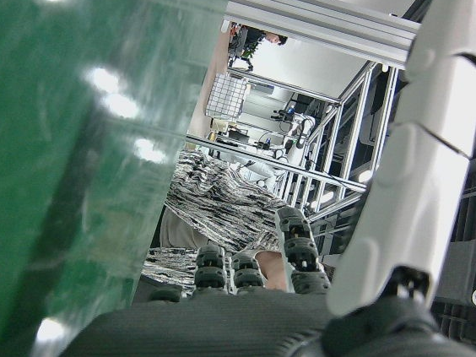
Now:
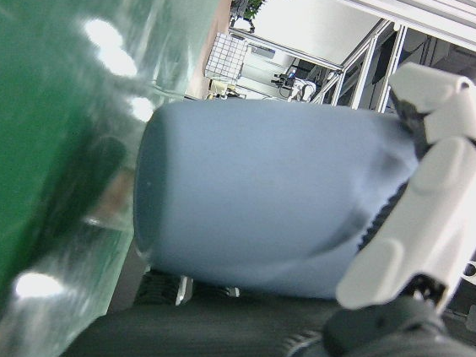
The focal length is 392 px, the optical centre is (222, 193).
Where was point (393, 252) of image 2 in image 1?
moved
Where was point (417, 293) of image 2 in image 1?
on the gripper
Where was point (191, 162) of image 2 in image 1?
moved
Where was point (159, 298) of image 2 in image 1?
out of view
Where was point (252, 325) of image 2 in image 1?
on the gripper
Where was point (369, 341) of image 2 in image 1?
on the gripper
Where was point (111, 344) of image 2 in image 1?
on the gripper
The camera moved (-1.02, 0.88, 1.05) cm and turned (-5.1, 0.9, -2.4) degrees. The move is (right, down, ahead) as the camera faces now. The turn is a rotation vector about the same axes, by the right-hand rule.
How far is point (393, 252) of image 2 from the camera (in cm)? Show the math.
Same point in image 1: it moved, so can't triangulate
Depth ~ 8.9 cm
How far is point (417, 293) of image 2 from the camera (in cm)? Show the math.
Same point in image 1: it moves with the camera, so can't triangulate
Depth ~ 8.6 cm
